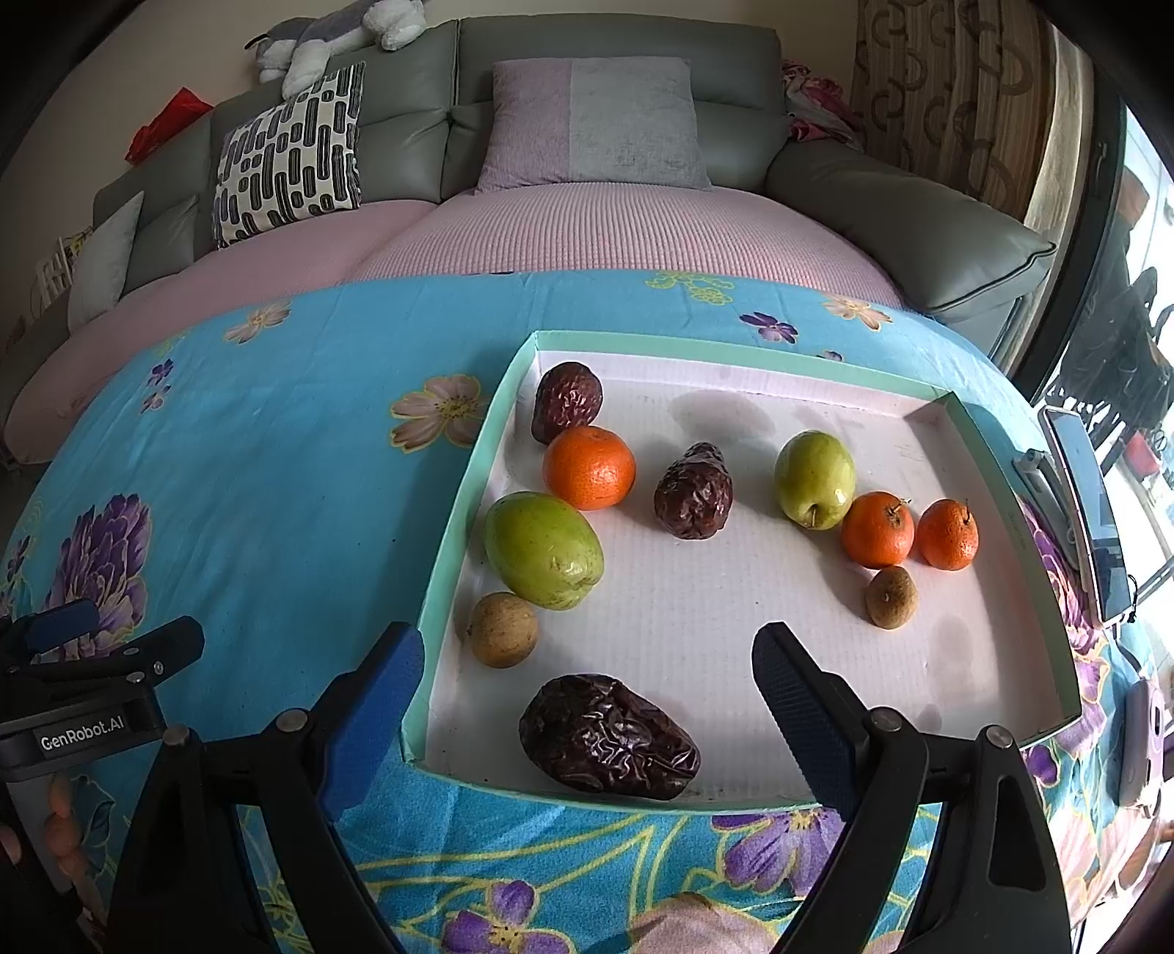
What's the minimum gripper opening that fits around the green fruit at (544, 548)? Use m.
0.047 meters
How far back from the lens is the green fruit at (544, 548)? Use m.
0.150 meters
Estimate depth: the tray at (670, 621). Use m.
0.166 meters
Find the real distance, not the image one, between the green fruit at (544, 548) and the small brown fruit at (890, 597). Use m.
0.141 meters
